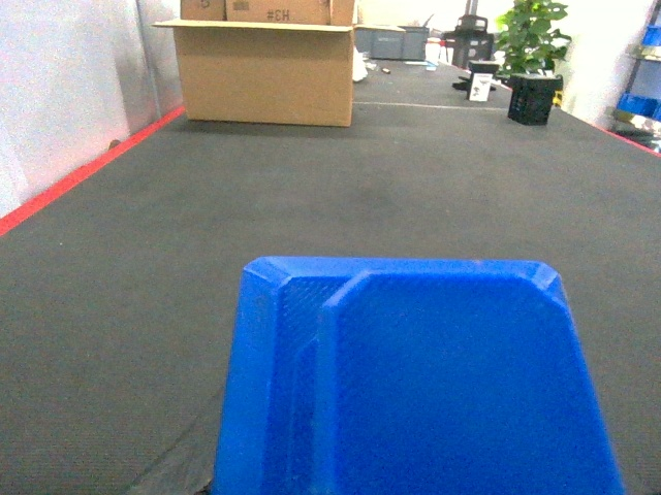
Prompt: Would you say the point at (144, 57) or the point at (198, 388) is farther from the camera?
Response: The point at (144, 57).

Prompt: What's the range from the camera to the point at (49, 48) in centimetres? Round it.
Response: 76 centimeters.

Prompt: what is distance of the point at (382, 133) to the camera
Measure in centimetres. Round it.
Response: 113 centimeters.

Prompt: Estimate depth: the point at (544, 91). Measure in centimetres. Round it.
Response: 123 centimeters.

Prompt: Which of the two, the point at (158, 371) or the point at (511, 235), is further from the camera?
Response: The point at (511, 235).

